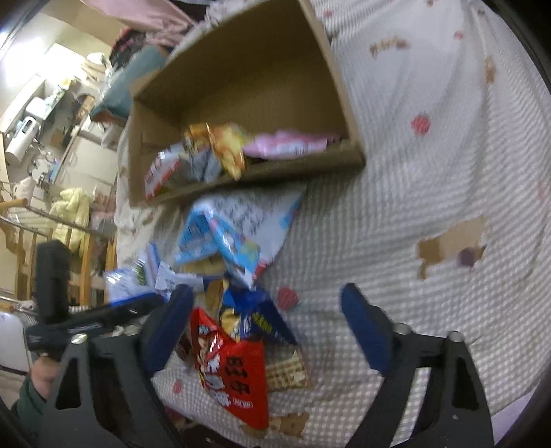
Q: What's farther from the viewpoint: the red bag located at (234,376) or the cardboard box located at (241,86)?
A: the cardboard box
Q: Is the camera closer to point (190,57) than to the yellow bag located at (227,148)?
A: no
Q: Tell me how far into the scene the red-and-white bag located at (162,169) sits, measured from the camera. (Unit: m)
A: ~0.225 meters
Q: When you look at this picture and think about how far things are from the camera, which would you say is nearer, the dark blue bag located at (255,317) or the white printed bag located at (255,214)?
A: the dark blue bag
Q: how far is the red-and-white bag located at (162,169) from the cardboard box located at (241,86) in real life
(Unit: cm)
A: ~16.4 centimeters
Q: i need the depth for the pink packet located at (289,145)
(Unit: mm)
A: ~157 millimeters
